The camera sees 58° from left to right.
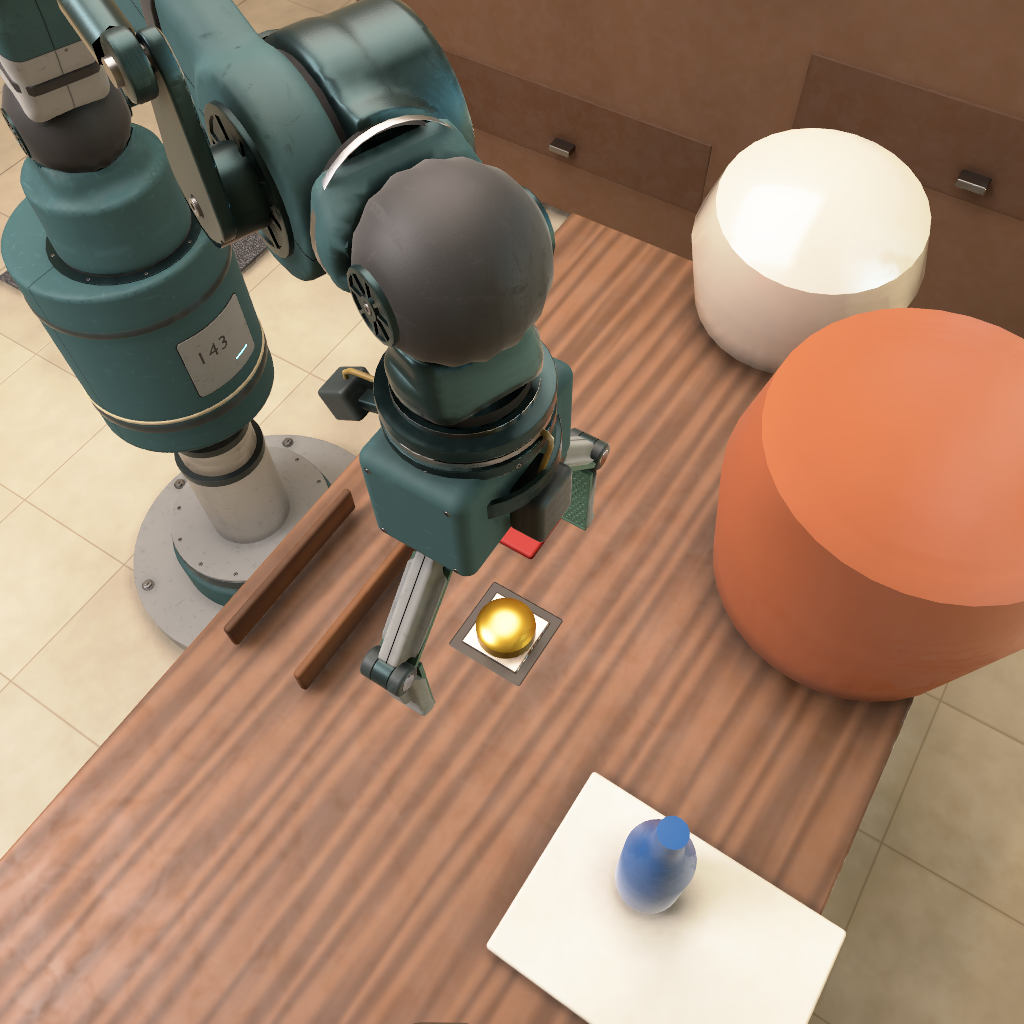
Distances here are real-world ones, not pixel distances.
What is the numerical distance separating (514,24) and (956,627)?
6.305 ft

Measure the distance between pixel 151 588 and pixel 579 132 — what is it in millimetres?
1504

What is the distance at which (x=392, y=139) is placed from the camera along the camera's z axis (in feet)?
1.249

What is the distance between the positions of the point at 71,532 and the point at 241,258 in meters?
0.891

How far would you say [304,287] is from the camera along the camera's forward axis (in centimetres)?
244.1

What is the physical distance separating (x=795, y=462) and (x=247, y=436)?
1.104 metres

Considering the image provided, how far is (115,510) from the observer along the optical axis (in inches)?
81.76

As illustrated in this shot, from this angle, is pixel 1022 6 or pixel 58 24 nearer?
pixel 58 24

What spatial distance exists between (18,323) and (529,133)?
4.684 ft

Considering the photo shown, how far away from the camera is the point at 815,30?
5.918ft

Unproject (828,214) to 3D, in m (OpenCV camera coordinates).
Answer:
(0.373, -0.350, 1.077)

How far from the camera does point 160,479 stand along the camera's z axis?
2120 millimetres

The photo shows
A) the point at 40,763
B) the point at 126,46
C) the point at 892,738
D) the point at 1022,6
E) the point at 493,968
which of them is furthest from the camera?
the point at 40,763

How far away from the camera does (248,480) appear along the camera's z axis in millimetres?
1685

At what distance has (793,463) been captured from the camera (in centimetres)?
81.6

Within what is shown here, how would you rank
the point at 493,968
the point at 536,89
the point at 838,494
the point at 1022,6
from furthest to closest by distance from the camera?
the point at 536,89, the point at 1022,6, the point at 493,968, the point at 838,494

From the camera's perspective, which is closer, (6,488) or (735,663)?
(735,663)

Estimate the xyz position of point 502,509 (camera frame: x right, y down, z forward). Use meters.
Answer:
(-0.005, -0.001, 0.460)

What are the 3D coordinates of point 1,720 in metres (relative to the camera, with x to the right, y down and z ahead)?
(-1.015, 0.415, 1.818)

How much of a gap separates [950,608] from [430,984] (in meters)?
0.580

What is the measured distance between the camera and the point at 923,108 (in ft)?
5.892

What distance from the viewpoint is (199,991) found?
2.818 ft

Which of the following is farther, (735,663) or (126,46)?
(735,663)
